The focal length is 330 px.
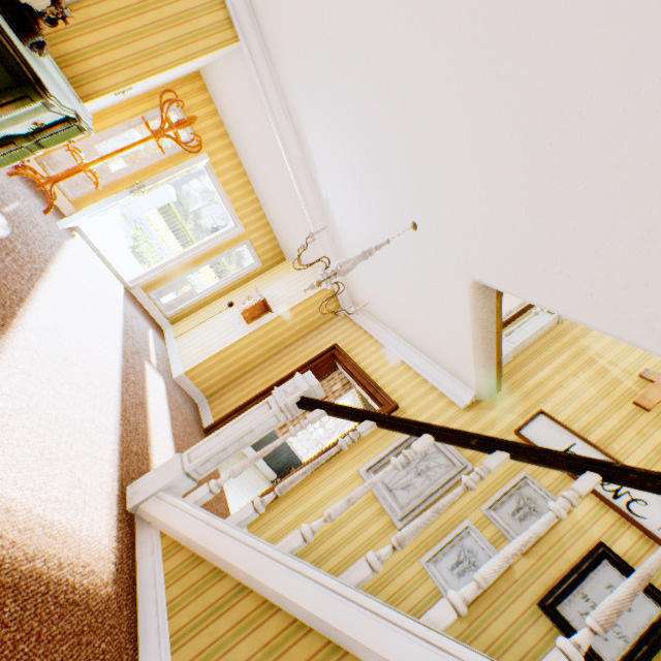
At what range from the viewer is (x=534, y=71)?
1630 millimetres

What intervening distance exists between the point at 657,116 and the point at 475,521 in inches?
126

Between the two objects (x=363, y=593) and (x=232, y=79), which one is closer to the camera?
(x=363, y=593)

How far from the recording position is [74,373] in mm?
2715

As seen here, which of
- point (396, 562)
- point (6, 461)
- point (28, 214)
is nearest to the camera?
point (6, 461)

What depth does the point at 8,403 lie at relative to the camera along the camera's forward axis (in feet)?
6.27

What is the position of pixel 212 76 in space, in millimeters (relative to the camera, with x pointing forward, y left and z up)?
(4832, 1729, 3707)

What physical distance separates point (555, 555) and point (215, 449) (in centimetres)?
292

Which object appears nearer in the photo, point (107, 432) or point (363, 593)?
point (363, 593)

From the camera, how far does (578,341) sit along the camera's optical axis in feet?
13.6

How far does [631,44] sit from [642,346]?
150 cm

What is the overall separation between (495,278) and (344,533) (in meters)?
2.86

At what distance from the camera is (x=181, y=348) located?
5.75 metres

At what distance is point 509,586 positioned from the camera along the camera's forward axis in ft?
8.89

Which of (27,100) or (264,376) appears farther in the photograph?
(264,376)

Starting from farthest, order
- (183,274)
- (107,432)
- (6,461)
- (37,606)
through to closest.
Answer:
(183,274) → (107,432) → (6,461) → (37,606)

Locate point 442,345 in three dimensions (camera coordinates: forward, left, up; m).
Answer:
(4.00, -1.36, -0.18)

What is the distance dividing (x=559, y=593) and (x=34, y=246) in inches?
224

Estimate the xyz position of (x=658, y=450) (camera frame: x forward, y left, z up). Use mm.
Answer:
(3062, -3039, -1115)

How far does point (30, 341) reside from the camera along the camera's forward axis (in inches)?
95.6

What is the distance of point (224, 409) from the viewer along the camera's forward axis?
5270 millimetres

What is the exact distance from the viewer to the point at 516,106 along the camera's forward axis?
1789 mm

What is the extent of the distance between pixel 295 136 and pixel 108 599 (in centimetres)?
476
